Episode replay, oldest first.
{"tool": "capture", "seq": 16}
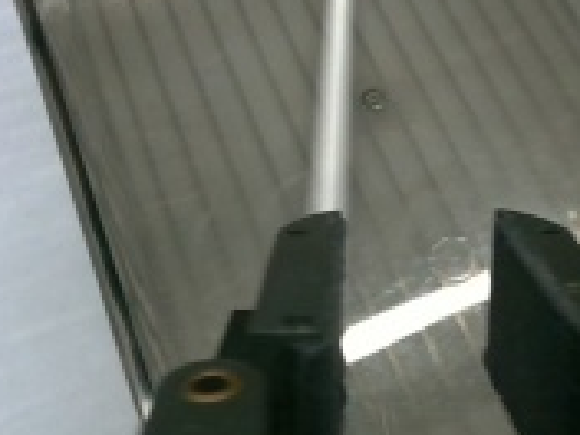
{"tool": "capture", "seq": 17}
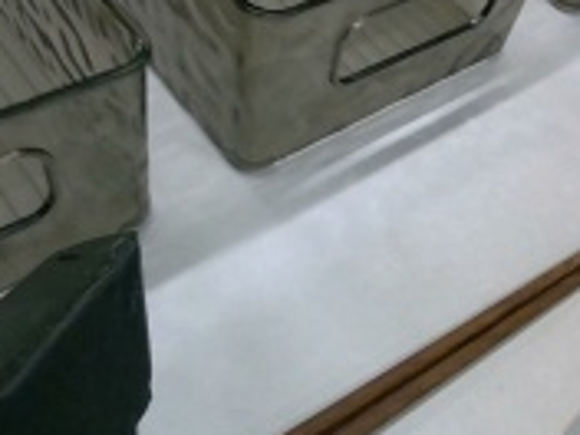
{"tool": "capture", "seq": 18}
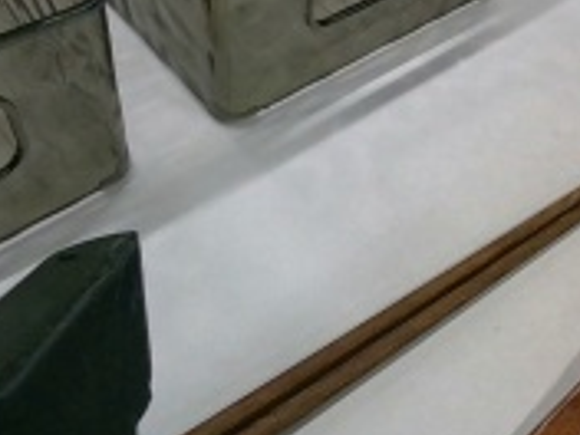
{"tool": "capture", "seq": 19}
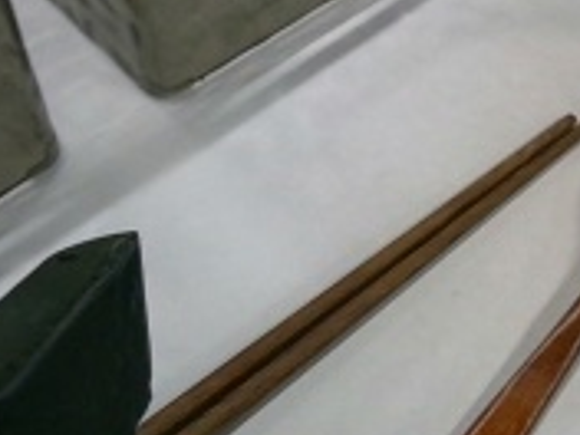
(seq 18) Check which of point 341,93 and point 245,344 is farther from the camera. point 341,93
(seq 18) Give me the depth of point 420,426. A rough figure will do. 0.21 m
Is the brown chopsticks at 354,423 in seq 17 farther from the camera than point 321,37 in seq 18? nope
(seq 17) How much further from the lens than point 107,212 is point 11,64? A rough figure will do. 0.05 m
